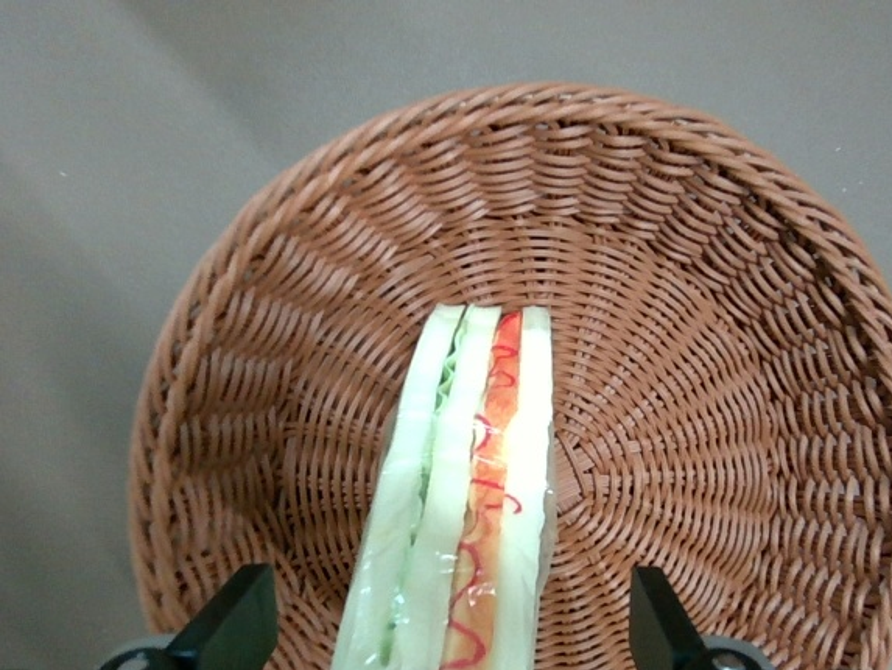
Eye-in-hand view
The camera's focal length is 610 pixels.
Q: What distance along the pointing axis separates the jaws from the basket at pixel (733,326)?
A: 4.3 in in the pointing direction.
Q: I want to point straight at the sandwich at pixel (461,521). In my camera view, up or down?
A: The gripper should go up.
Q: What planar nudge makes the fingers point straight at the basket at pixel (733,326)?
A: Shift 4.5 in to the right and 2.3 in up.
Q: Report the distance the sandwich at pixel (461,521) lies ahead of the fingertips along the gripper's heading.
A: The sandwich at pixel (461,521) is 0.4 in ahead.
